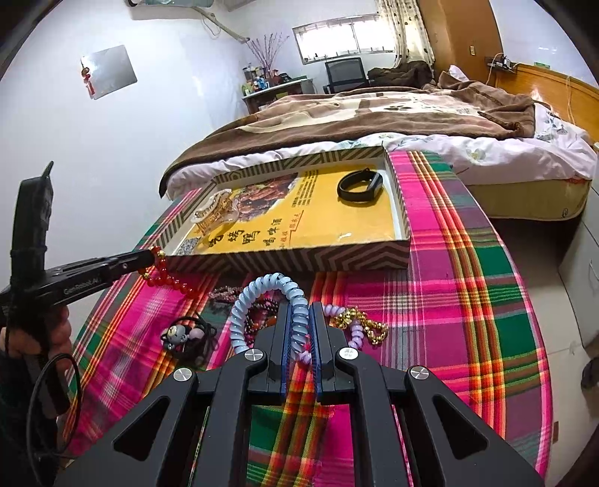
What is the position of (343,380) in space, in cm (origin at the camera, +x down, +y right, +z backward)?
(4.5, 1.6, -7.1)

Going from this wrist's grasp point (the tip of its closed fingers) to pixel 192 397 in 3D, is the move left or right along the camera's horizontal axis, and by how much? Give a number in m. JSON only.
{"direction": "left", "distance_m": 0.035}

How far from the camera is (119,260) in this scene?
16.8 cm

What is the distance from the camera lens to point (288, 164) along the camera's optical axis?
385 millimetres

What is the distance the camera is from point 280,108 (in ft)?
3.602

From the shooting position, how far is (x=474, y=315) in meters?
0.137

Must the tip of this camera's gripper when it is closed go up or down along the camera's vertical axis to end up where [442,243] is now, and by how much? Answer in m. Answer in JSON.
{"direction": "up", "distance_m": 0.045}

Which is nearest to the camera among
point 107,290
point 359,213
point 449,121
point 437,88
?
point 359,213

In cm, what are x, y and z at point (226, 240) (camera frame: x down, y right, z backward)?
(-1.5, -9.5, -29.8)

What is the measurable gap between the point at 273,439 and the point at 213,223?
0.874 feet

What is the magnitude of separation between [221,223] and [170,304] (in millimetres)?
130

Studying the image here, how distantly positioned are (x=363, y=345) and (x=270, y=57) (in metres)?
3.152

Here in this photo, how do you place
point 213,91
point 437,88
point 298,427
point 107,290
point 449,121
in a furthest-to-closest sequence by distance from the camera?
point 213,91, point 437,88, point 449,121, point 107,290, point 298,427

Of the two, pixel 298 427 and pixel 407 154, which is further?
pixel 407 154

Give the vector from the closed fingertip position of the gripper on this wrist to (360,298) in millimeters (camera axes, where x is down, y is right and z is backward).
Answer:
(2, 51, -56)

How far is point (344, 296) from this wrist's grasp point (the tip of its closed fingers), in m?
0.072

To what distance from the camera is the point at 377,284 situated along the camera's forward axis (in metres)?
0.190

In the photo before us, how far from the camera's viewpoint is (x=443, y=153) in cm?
48.7

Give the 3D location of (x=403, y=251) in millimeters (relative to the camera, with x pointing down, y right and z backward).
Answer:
(-1, 87, -177)

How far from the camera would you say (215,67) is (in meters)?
1.720

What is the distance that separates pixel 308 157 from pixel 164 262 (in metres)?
0.279

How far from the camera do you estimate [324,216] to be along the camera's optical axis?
27.5 centimetres

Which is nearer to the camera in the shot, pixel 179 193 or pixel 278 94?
pixel 179 193

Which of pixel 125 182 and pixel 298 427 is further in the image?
pixel 125 182

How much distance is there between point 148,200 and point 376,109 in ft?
4.877

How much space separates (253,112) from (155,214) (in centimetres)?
177.5

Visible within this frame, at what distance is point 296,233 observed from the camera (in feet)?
0.871
